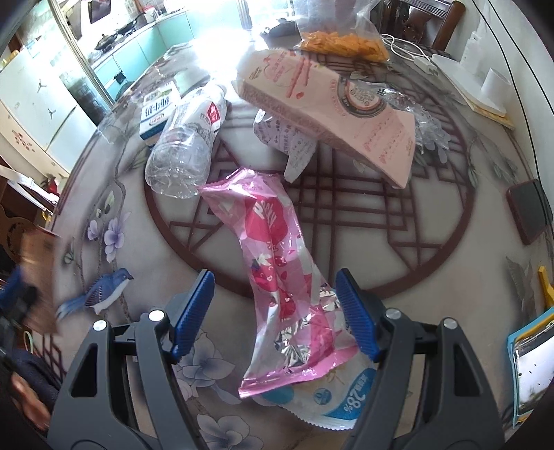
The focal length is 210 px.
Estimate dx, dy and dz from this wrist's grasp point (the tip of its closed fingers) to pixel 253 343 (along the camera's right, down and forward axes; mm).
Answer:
(-18, 56, 7)

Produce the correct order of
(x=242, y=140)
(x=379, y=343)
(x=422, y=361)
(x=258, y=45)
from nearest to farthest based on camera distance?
(x=379, y=343)
(x=422, y=361)
(x=242, y=140)
(x=258, y=45)

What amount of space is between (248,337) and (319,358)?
61 millimetres

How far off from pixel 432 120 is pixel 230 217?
0.227 meters

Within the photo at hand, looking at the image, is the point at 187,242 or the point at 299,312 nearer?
the point at 299,312

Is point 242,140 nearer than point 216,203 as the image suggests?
No

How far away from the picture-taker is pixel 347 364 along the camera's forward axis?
115mm

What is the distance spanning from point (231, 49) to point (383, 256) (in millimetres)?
486

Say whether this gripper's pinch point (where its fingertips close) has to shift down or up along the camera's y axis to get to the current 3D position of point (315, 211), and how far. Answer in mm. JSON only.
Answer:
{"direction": "up", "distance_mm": 41}

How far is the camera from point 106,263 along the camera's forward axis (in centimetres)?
17.6

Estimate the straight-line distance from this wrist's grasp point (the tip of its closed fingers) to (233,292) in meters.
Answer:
0.046

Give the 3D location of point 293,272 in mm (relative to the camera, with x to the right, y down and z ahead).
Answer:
(11, 33, 123)

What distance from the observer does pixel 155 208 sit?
195 mm

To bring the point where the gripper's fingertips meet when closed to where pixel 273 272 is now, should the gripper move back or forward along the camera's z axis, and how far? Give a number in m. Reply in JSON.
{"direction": "back", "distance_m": 0.020}

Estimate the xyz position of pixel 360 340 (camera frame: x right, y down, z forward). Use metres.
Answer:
(0.036, 0.052, 0.074)

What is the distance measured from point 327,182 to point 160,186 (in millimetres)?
150

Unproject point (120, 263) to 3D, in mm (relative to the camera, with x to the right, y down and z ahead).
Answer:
(-161, 48, 175)

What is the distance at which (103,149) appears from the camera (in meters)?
0.268

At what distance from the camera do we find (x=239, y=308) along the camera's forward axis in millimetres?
148

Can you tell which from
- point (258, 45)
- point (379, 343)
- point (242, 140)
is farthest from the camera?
point (258, 45)

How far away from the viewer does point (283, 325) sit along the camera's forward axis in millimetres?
111

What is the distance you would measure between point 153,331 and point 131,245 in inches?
6.23

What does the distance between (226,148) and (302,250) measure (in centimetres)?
14.6

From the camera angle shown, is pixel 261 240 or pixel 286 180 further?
pixel 286 180

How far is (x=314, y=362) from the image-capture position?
0.097 m

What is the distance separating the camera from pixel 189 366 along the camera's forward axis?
0.426 feet

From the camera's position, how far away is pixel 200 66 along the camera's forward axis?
332mm
